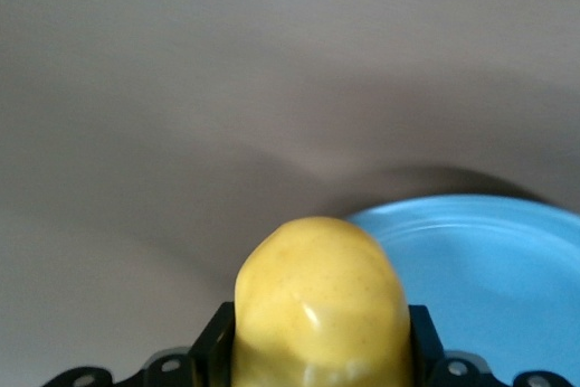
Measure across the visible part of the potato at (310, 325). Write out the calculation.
Physical span ≈ 5.3 cm
Edges: (235, 325), (409, 325)
Apparent span = 409 - 235 = 174 px
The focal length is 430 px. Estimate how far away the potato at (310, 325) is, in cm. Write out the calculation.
Distance from the camera = focal length * physical span / apparent span = 430 * 5.3 / 174 = 13.1 cm
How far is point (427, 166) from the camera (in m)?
0.172
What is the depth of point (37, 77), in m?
0.184
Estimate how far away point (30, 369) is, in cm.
23.3
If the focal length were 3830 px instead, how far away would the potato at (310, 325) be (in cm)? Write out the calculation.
Distance from the camera = focal length * physical span / apparent span = 3830 * 5.3 / 174 = 116.7 cm
